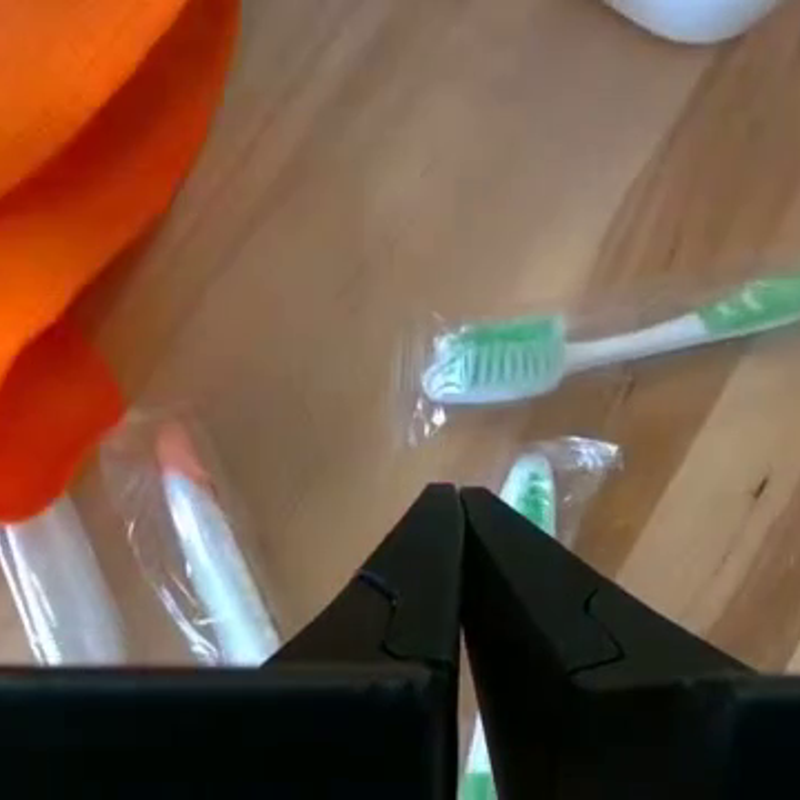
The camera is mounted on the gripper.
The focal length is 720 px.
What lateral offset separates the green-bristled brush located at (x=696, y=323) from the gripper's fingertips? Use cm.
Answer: 5.7 centimeters right
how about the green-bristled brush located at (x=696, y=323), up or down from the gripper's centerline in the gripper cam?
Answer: Up
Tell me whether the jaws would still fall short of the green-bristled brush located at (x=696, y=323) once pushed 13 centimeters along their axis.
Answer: No
